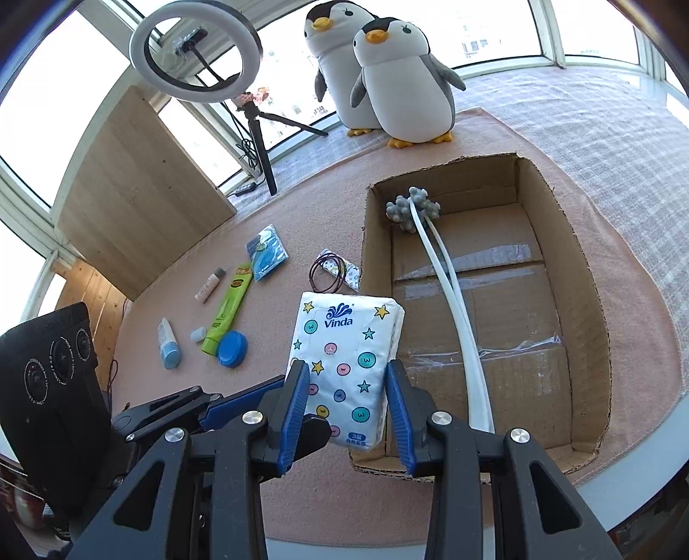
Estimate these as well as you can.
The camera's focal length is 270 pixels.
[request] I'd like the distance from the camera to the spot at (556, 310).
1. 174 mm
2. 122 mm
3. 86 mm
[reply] 1
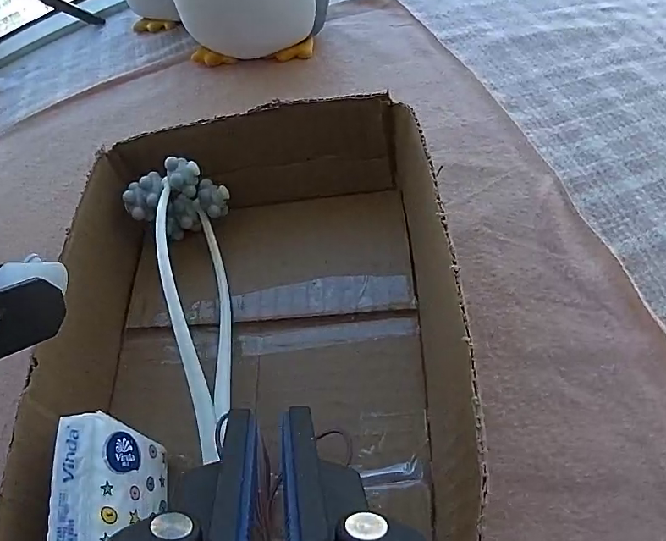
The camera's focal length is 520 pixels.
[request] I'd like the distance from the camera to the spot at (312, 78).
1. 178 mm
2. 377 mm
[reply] 2
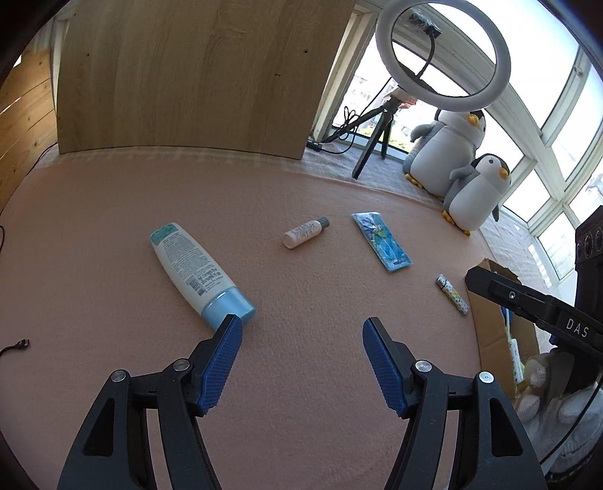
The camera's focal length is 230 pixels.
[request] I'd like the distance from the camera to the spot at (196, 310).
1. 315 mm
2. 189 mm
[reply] 2
